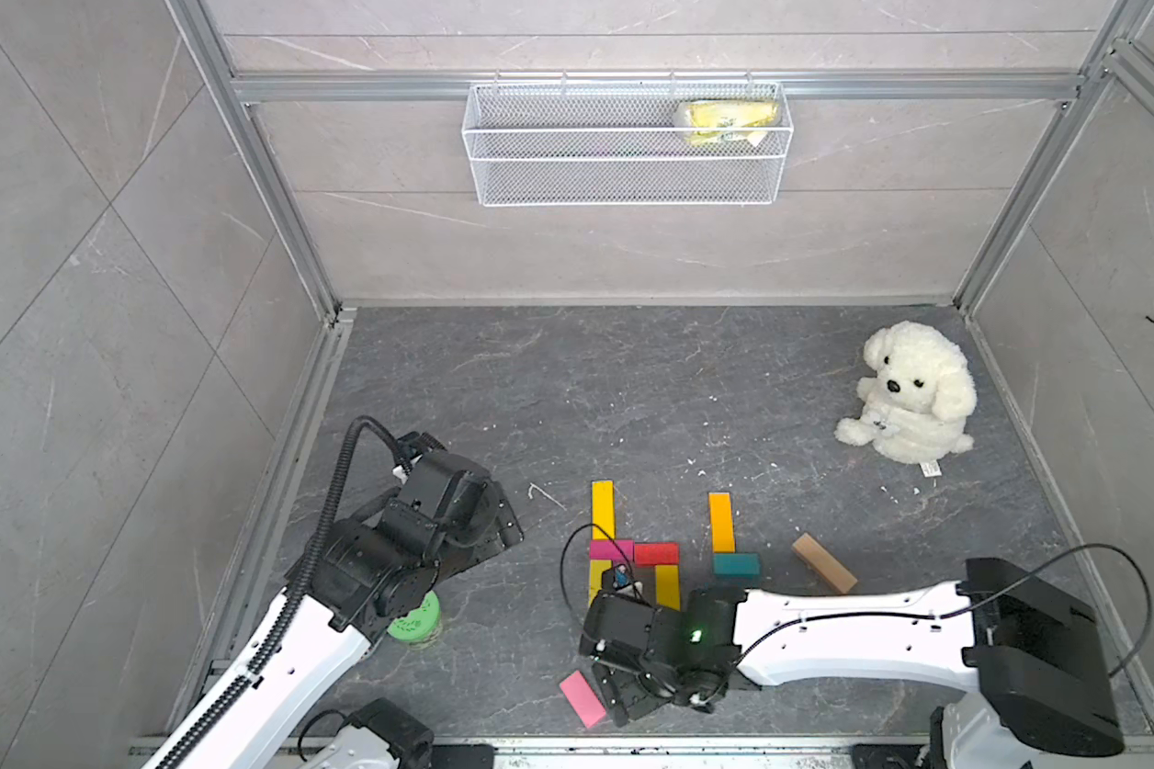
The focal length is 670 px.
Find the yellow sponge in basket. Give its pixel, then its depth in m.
(704, 119), 0.872 m
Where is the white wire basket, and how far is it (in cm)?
(673, 142), 91.3 cm
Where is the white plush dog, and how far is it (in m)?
(917, 402), 0.910 m
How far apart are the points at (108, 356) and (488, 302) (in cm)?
61.7
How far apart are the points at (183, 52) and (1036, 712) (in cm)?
112.3
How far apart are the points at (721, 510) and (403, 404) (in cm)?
53.4
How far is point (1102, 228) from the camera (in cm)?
95.2
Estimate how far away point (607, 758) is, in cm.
78.1
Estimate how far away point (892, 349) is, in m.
0.917
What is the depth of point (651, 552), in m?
0.924
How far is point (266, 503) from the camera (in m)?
1.036
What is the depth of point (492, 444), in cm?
104.7
